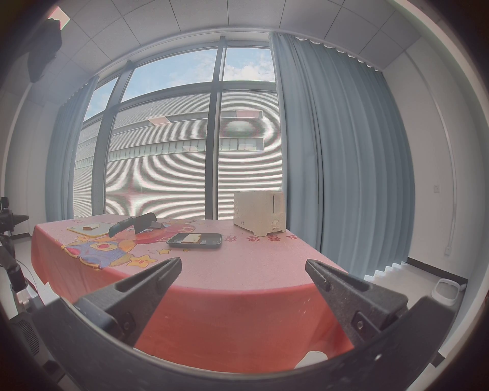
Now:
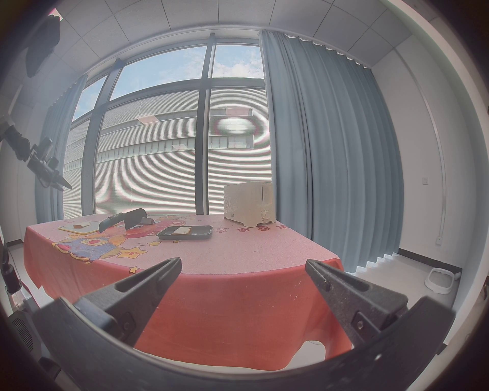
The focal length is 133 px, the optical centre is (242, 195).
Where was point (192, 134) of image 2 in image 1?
[203, 136]
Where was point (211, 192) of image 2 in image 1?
[220, 195]
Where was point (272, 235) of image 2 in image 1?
[282, 246]
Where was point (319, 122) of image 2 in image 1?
[331, 127]
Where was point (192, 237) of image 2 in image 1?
[202, 246]
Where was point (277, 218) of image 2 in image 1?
[287, 225]
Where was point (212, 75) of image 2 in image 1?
[223, 78]
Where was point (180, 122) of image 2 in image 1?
[191, 124]
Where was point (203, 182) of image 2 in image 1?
[213, 184]
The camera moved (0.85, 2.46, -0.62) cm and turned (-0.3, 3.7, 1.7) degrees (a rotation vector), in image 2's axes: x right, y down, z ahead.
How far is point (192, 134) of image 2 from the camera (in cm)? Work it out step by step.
In image 1: (203, 136)
Lens distortion: too large to triangulate
Depth by eye ≈ 107.9 cm
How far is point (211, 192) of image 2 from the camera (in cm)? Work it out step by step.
In image 1: (220, 195)
Lens distortion: small
Corrected for the turn = (220, 195) rotated by (0.3, -3.7, -1.7) degrees = (211, 195)
Parallax in y = 195 - 192 = 3 px, too small to triangulate
Depth by eye ≈ 109.2 cm
